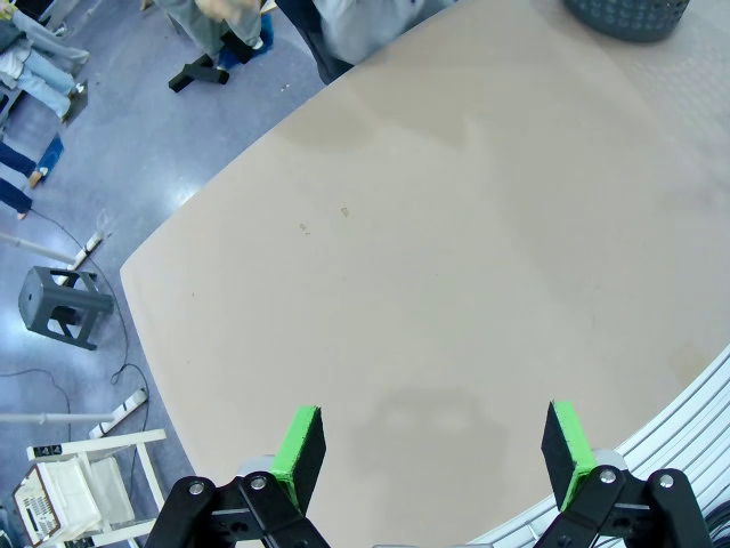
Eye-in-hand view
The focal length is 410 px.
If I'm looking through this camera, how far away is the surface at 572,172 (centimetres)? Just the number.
41.6
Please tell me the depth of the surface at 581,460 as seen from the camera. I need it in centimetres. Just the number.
8.7
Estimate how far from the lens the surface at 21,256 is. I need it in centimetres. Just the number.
227.0
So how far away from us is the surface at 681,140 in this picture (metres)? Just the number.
0.375
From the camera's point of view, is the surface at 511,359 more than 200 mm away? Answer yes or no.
yes
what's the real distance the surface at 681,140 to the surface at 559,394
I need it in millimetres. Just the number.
341
